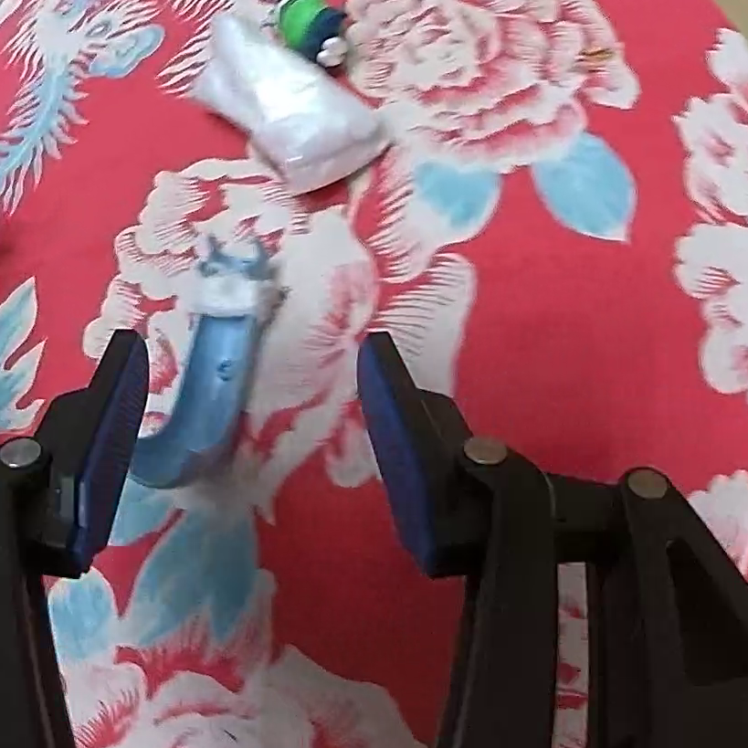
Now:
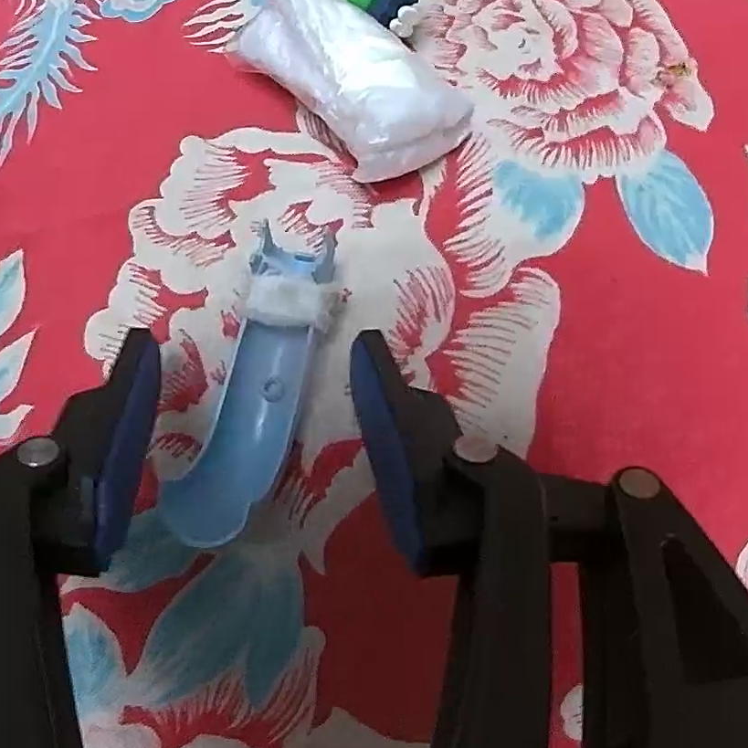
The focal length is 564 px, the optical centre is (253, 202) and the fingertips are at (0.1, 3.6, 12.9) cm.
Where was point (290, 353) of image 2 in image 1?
[237, 339]
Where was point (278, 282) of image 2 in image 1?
[219, 281]
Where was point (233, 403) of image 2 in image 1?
[192, 382]
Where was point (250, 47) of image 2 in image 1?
[203, 90]
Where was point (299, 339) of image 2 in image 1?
[241, 327]
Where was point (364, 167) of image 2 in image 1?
[290, 182]
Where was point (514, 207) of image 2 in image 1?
[433, 202]
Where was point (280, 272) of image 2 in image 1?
[223, 274]
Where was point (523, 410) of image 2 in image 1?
[441, 379]
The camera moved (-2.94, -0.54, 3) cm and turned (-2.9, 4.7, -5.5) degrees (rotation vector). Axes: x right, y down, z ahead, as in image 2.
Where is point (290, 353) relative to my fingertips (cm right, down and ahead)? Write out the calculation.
In image 1: (237, 339)
Lens distortion: small
Corrected for the turn = (237, 339) rotated by (2.9, -4.7, 5.5) degrees = (179, 306)
Disparity in x = 179 - 290 = -111 px
Pixels from centre = 179 - 253 = -74 px
Depth = (focal length × move right - pixels from centre × move ahead) / disparity = (564 × (-2.94) - (-74) × 3) / (-111) = (-1658.16 - (-222)) / (-111) = -1436.16 / (-111) = 12.9 cm
Right of the camera = (x - centre x) × depth / focal length = (290 - 253) × 12.9 / 564 = 0.8 cm
Down from the camera = (y - centre y) × depth / focal length = (353 - 202) × 12.9 / 564 = 3.5 cm
From the fingertips = (right, down, depth) - fingertips = (0.8, 3.5, 12.9) - (0.1, 3.6, 12.9) = (0.7, -0.1, 0.0) cm
If I closed now, would that point be between the fingertips? yes
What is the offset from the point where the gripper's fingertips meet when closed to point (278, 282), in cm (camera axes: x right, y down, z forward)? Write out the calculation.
In image 1: (219, 281)
Lens distortion: small
Corrected for the turn = (219, 281) rotated by (2.9, -4.7, 5.5) degrees = (167, 247)
Disparity in x = 167 - 278 = -111 px
Pixels from centre = 167 - 253 = -86 px
Depth = (focal length × move right - pixels from centre × move ahead) / disparity = (564 × (-2.94) - (-86) × 3) / (-111) = (-1658.16 - (-258)) / (-111) = -1400.16 / (-111) = 12.6 cm
Right of the camera = (x - centre x) × depth / focal length = (278 - 253) × 12.6 / 564 = 0.6 cm
Down from the camera = (y - centre y) × depth / focal length = (282 - 202) × 12.6 / 564 = 1.8 cm
From the fingertips = (right, down, depth) - fingertips = (0.6, 1.8, 12.6) - (0.1, 3.6, 12.9) = (0.5, -1.8, -0.3) cm
If I closed now, would that point be between the fingertips? no
